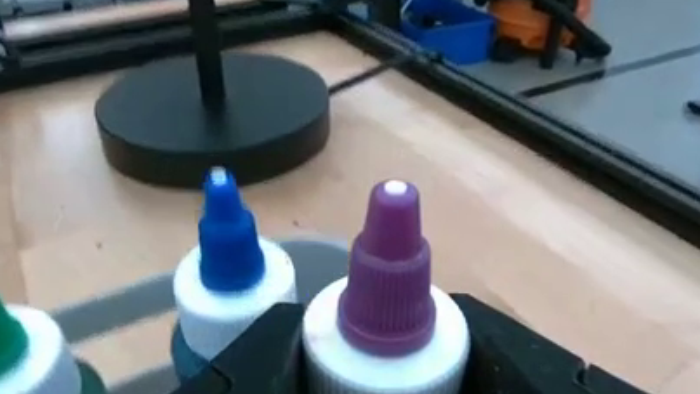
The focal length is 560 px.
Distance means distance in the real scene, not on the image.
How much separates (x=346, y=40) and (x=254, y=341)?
18.41 inches

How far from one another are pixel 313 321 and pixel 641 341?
0.20 meters

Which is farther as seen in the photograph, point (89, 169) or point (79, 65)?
point (79, 65)

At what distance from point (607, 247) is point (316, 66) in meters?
0.28

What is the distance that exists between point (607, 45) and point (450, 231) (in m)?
2.74

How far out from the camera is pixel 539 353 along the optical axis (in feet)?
0.26

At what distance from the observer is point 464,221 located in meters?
0.31

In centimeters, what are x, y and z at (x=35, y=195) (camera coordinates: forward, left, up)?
(31.5, 18.2, 0.1)

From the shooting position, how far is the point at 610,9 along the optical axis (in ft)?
11.16

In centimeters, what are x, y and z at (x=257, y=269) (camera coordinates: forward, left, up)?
(11.6, 1.9, -1.5)

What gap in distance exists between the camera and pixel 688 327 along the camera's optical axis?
0.25 m

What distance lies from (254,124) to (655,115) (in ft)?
7.64

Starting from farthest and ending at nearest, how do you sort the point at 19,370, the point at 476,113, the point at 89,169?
the point at 476,113 > the point at 89,169 > the point at 19,370

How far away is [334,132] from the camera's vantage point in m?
0.38

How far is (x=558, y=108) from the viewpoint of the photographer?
2312mm

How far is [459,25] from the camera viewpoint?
2655 mm

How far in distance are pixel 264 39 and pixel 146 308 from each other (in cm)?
41.5

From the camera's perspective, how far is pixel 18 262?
268mm

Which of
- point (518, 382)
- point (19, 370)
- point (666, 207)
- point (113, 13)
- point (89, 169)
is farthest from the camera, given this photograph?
point (113, 13)

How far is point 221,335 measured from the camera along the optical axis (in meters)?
0.11

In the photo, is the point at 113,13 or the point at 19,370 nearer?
the point at 19,370

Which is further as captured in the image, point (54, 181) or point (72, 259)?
point (54, 181)

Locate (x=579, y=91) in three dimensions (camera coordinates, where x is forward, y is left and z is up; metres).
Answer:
(2.451, -0.968, 0.447)
